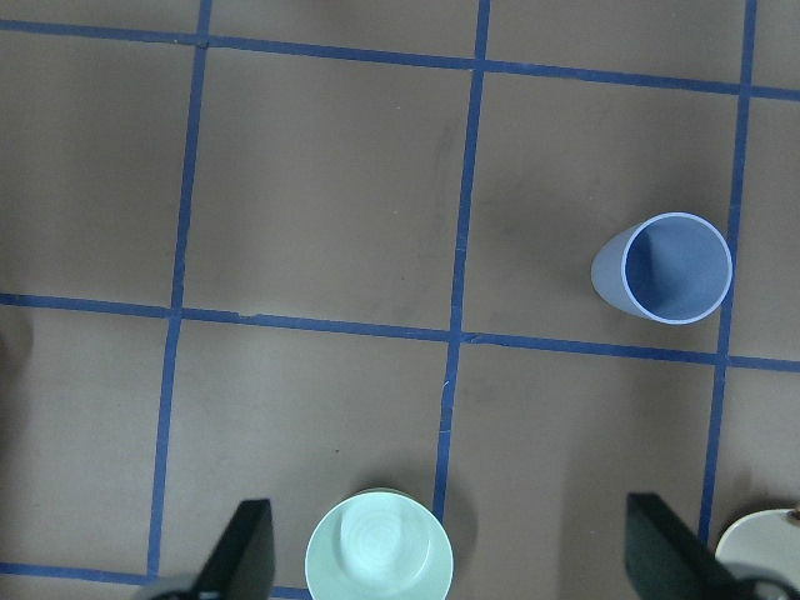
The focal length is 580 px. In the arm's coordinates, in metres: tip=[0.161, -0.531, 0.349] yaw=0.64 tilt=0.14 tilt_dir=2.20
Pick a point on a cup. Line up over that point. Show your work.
Cup: at (665, 271)
Going straight down, the gripper lands at: (417, 385)
Error right in the picture ≈ 0.208 m
Error up in the picture ≈ 0.094 m
Picture right, in the arm's axes = (cos(yaw), sin(yaw)) = (cos(0.64), sin(0.64)) = (0.802, 0.597)
Picture up, in the arm's axes = (-sin(yaw), cos(yaw)) = (-0.597, 0.802)
Move = error right · picture right + error up · picture up = 0.208 · (0.802, 0.597) + 0.094 · (-0.597, 0.802) = (0.111, 0.200) m
New position = tip + move = (0.161, -0.531) + (0.111, 0.200) = (0.272, -0.331) m
Length of the move = √(0.111² + 0.200²) = 0.229 m
Already lined up (within 0.02 m)? 0.229 ≥ 0.02, so no
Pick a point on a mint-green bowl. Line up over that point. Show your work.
Mint-green bowl: at (379, 546)
Going straight down, the gripper lands at: (417, 385)
Error right in the picture ≈ -0.035 m
Error up in the picture ≈ -0.142 m
Picture right, in the arm's axes = (cos(yaw), sin(yaw)) = (cos(0.64), sin(0.64)) = (0.802, 0.597)
Picture up, in the arm's axes = (-sin(yaw), cos(yaw)) = (-0.597, 0.802)
Move = error right · picture right + error up · picture up = -0.035 · (0.802, 0.597) + (-0.142) · (-0.597, 0.802) = (0.057, -0.135) m
New position = tip + move = (0.161, -0.531) + (0.057, -0.135) = (0.218, -0.666) m
Length of the move = √(0.057² + (-0.135)²) = 0.147 m
Already lined up (within 0.02 m)? 0.147 ≥ 0.02, so no
